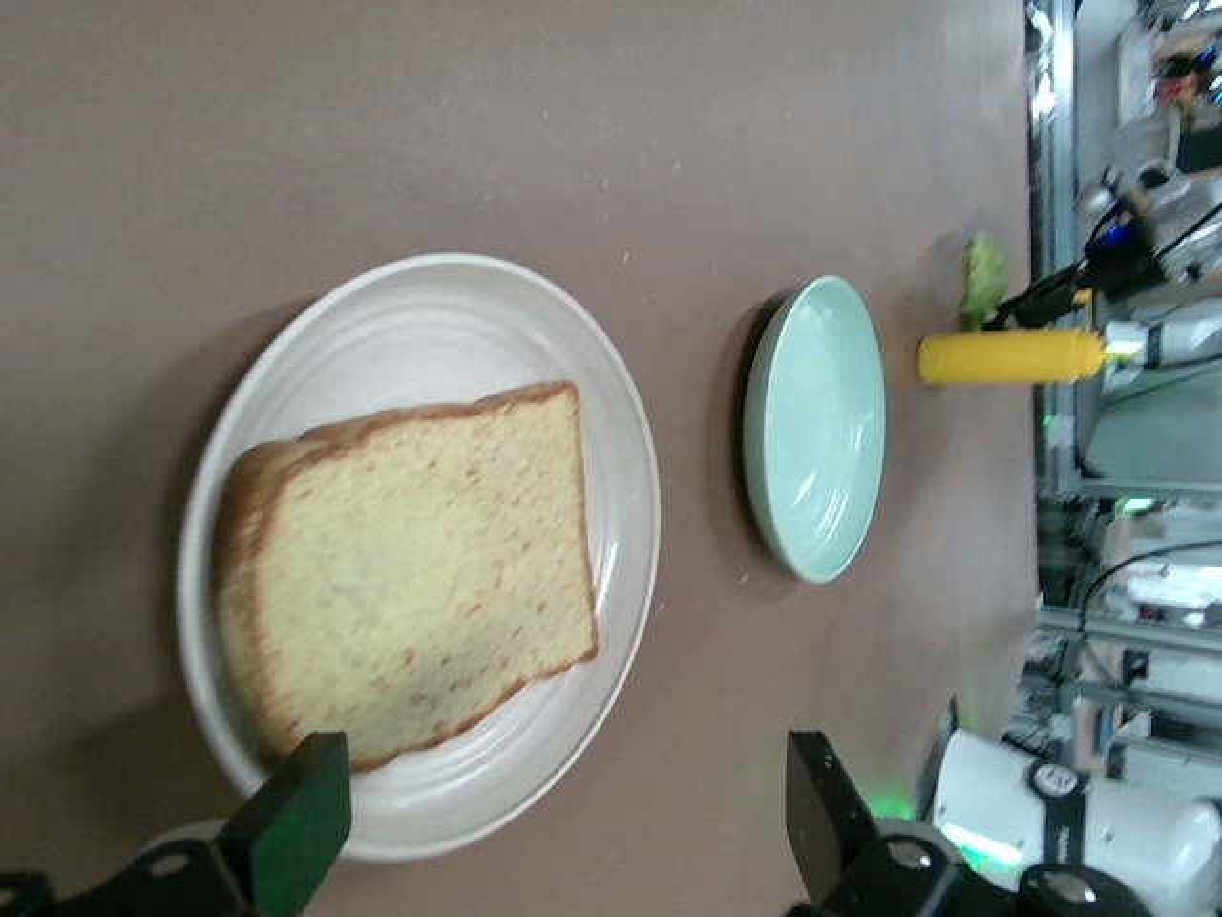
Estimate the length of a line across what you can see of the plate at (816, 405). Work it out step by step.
Actual size ≈ 19.3 cm
Edges: (807, 579), (822, 279)
Size in pixels = √((822 − 807)² + (579 − 279)²) = 300 px
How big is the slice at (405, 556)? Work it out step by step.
Actual size ≈ 11.1 cm
Edges: (381, 414), (438, 741)
Size in pixels = √((438 − 381)² + (741 − 414)²) = 332 px
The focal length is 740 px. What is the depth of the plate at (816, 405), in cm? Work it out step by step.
Depth = focal length × actual size ÷ size in pixels = 740 × 19.3 ÷ 300 = 47.6 cm
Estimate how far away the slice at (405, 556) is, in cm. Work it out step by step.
Depth = focal length × actual size ÷ size in pixels = 740 × 11.1 ÷ 332 = 24.7 cm
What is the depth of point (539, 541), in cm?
28.3
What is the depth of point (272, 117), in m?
0.215
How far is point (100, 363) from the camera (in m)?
0.184
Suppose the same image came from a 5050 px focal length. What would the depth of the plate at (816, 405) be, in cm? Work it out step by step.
Depth = focal length × actual size ÷ size in pixels = 5050 × 19.3 ÷ 300 = 324.9 cm
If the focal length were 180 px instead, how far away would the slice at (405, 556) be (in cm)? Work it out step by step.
Depth = focal length × actual size ÷ size in pixels = 180 × 11.1 ÷ 332 = 6.0 cm
